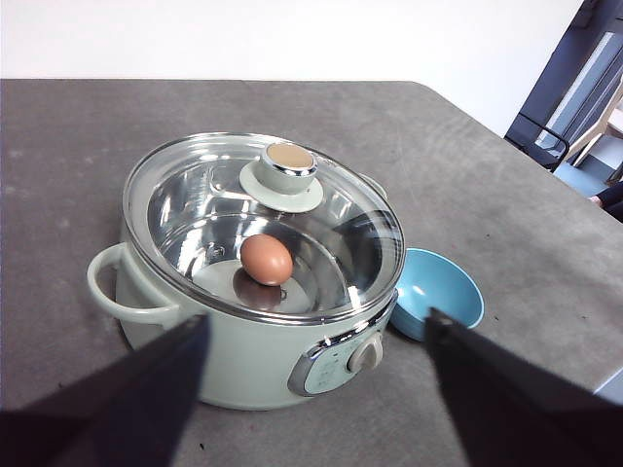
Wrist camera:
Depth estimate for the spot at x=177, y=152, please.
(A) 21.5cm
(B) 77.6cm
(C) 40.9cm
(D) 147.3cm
C
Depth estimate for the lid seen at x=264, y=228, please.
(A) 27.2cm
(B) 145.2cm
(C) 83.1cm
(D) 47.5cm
D
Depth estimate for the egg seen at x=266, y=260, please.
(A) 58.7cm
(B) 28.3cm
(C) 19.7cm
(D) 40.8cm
D
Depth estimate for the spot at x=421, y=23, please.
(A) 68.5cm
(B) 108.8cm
B
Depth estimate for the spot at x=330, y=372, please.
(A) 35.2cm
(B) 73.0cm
A
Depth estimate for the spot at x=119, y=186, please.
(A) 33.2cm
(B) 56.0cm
B
